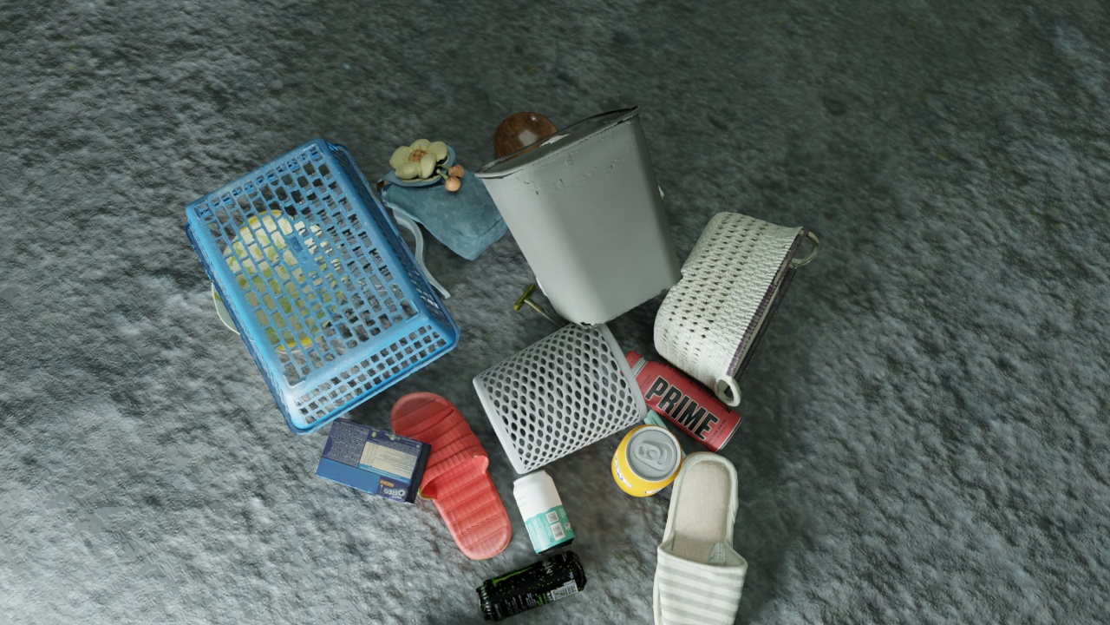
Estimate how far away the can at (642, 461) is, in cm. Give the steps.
Edges: (645, 424), (645, 497)
True size: about 9.4 cm
Size in the image = 497 - 424 = 73 px
Focal length: about 800 px
Distance from the camera = focal length * true size / size in the image = 800 * 9.4 / 73 = 103.0 cm
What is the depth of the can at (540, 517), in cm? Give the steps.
Edges: (528, 473), (557, 550)
True size: about 10.7 cm
Size in the image = sqrt((557 - 528)^2 + (550 - 473)^2) = 82 px
Distance from the camera = focal length * true size / size in the image = 800 * 10.7 / 82 = 104.4 cm
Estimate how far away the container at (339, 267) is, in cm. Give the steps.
Edges: (260, 166), (384, 390)
True size: about 34.2 cm
Size in the image = sqrt((384 - 260)^2 + (390 - 166)^2) = 256 px
Distance from the camera = focal length * true size / size in the image = 800 * 34.2 / 256 = 106.9 cm
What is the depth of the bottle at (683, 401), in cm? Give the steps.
Edges: (626, 355), (735, 431)
True size: about 18.2 cm
Size in the image = sqrt((735 - 626)^2 + (431 - 355)^2) = 133 px
Distance from the camera = focal length * true size / size in the image = 800 * 18.2 / 133 = 109.5 cm
